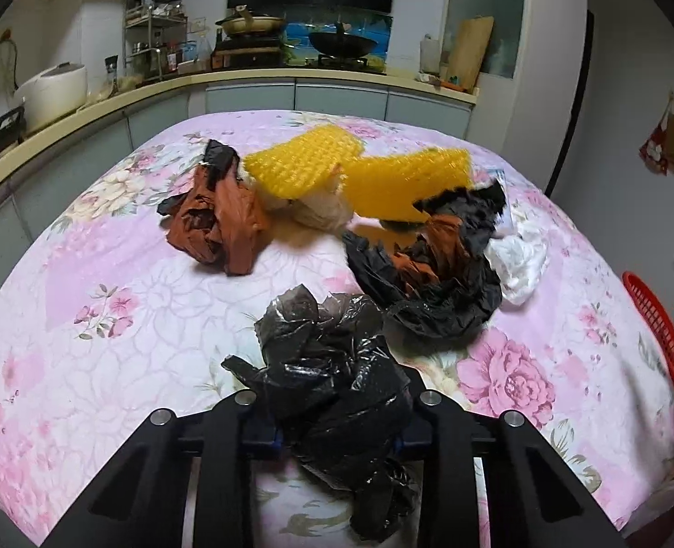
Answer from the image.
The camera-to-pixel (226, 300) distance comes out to 5.6 inches.
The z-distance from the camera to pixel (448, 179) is 5.4 inches.
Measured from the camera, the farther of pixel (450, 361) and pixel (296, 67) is pixel (296, 67).
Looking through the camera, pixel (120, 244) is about 6.6 inches away.
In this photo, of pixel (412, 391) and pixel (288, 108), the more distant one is pixel (288, 108).
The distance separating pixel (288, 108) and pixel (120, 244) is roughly 39.1 inches.
